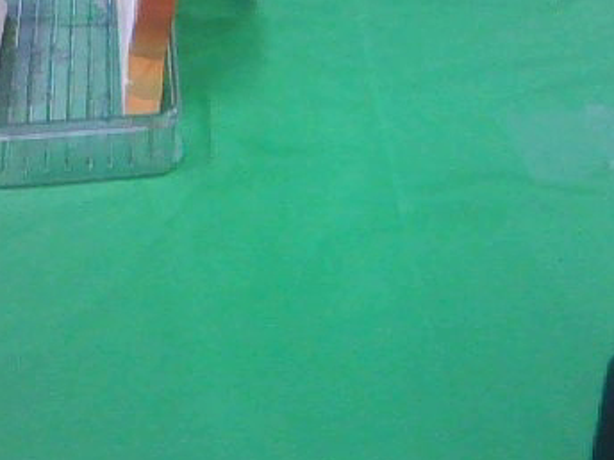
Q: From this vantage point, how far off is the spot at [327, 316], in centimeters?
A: Approximately 40.4 cm.
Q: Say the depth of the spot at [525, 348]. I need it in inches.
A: 15.7 in, roughly.
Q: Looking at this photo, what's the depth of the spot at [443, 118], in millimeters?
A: About 479 mm from the camera.
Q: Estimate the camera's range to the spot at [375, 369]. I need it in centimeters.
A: Depth: 38.9 cm.
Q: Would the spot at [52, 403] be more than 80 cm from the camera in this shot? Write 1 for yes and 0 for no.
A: 0
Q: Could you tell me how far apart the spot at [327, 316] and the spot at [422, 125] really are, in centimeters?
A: ~13.0 cm
